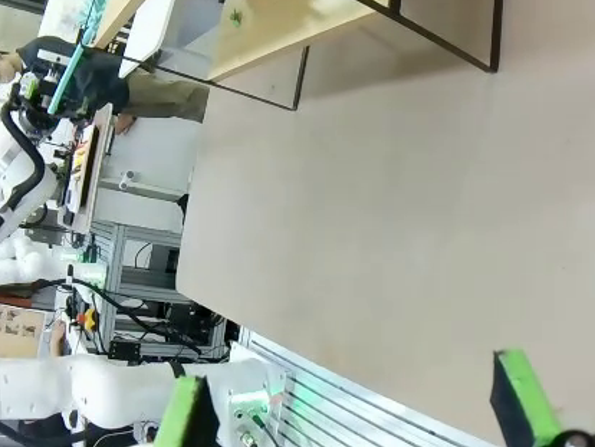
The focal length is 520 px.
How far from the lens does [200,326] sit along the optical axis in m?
2.547

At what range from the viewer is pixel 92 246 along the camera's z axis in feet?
8.494

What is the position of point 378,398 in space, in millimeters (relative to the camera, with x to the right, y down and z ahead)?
(125, 278, 778)

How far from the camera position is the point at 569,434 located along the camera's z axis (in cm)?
9.3

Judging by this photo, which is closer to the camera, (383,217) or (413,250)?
(413,250)

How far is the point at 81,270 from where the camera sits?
2278 millimetres

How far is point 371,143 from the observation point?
665mm

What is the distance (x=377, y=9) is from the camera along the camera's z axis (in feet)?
1.384

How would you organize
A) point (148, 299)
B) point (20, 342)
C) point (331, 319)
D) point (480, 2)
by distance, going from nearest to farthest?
1. point (480, 2)
2. point (331, 319)
3. point (148, 299)
4. point (20, 342)

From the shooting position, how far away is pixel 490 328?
0.470m

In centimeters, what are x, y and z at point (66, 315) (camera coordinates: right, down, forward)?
(-133.3, 52.7, 275.2)

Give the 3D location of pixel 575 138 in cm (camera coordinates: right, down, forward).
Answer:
(25.2, -7.7, 41.9)

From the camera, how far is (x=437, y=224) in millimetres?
548

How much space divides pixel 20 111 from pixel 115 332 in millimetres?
1659

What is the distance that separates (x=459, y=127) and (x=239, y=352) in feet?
2.600

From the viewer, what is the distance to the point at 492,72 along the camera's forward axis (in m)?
0.511

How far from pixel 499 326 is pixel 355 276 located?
0.741 ft

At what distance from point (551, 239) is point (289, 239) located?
0.436m

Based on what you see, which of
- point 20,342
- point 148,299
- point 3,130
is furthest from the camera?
point 20,342

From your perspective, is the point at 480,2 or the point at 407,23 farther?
the point at 480,2

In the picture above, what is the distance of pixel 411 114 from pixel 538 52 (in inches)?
7.19

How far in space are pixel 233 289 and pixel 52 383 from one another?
0.435 meters
